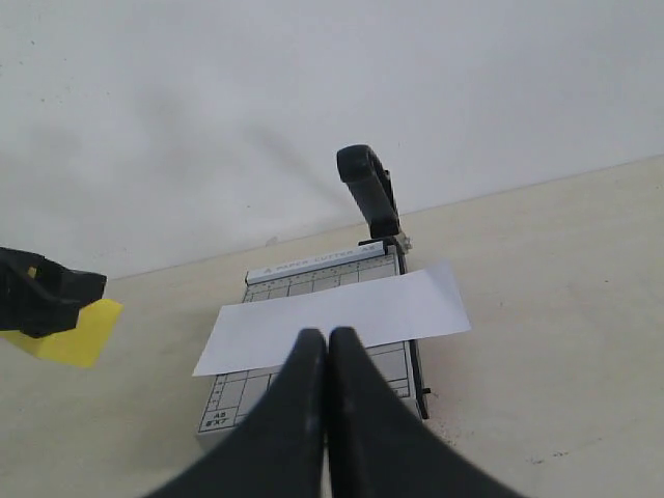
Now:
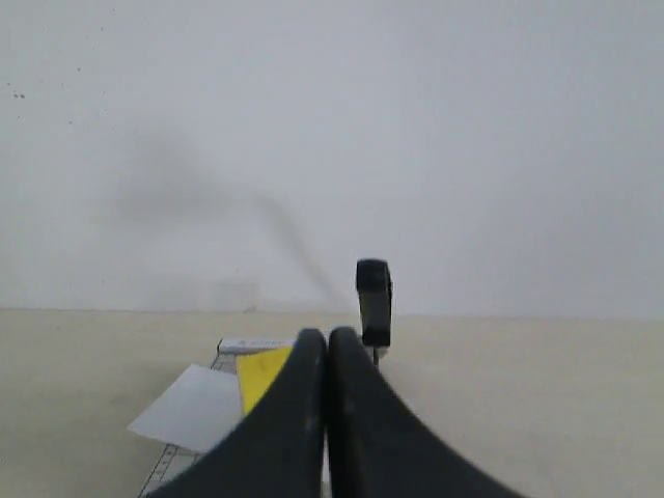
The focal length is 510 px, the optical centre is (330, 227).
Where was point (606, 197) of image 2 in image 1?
[606, 30]
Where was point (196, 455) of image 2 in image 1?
[245, 381]
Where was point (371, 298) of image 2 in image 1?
[361, 185]
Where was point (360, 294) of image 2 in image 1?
[349, 185]
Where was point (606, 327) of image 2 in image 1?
[631, 168]
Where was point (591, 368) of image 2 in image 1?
[621, 212]
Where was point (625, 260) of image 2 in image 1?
[638, 94]
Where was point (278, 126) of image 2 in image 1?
[245, 45]
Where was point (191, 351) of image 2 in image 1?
[224, 291]
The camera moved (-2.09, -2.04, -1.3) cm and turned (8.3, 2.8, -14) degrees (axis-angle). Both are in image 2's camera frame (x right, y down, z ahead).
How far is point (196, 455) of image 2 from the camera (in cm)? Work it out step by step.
In image 1: (245, 381)
Lens distortion: small
With the camera's turn undone = (245, 381) rotated by (-8.3, -2.8, 14) degrees = (167, 437)
Parallax in x = 167 - 196 = -29 px
Pixels from centre = 167 - 330 = -163 px
Depth = (focal length · move right - pixels from centre · move ahead) / parallax = (510 · (-2.09) - (-163) · (-1.3)) / (-29) = (-1065.9 - 211.9) / (-29) = -1277.8 / (-29) = 44.1 cm
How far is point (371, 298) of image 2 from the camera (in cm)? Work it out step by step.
In image 1: (361, 185)
Lens distortion: small
With the camera's turn undone = (361, 185) rotated by (-8.3, -2.8, 14) degrees = (336, 264)
Parallax in x = 336 - 371 = -35 px
Pixels from centre = 336 - 330 = 6 px
Depth = (focal length · move right - pixels from centre · move ahead) / parallax = (510 · (-2.09) - 6 · (-1.3)) / (-35) = (-1065.9 - (-7.8)) / (-35) = -1058.1 / (-35) = 30.2 cm
